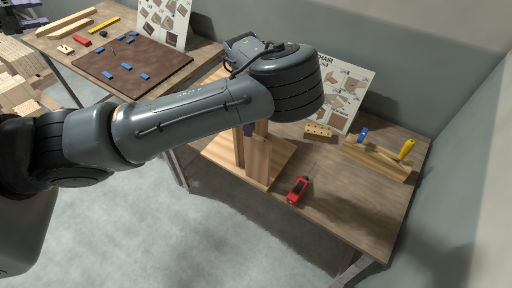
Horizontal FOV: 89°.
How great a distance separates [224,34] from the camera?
5.110ft

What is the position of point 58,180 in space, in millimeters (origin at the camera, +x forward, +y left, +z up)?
(367, 275, -51)

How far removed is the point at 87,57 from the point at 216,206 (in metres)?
1.198

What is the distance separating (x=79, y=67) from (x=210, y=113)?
146.0cm

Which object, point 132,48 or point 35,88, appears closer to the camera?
point 132,48

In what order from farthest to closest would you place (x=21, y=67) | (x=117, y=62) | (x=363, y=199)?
(x=21, y=67) > (x=117, y=62) > (x=363, y=199)

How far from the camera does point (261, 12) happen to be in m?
1.312

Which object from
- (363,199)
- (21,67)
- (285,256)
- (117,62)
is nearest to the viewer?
(363,199)

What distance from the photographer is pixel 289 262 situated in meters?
1.604

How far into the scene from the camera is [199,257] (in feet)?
5.322

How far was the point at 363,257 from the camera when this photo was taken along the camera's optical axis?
3.332ft

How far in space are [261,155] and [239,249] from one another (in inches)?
38.63

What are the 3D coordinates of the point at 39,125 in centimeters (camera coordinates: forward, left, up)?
(37.3, 30.6, 2.6)

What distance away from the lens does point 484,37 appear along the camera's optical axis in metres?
0.879

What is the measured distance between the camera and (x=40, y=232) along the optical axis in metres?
0.422

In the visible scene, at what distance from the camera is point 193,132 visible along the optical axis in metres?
0.365

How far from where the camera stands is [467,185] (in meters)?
0.652

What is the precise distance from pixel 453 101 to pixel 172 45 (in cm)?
145.6

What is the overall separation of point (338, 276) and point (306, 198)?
0.676 m

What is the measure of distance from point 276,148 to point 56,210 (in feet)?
5.447

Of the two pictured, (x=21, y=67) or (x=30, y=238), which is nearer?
(x=30, y=238)

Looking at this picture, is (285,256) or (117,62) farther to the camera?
(285,256)

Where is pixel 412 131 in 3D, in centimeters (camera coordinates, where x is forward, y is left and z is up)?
(126.5, -75.2, 6.0)
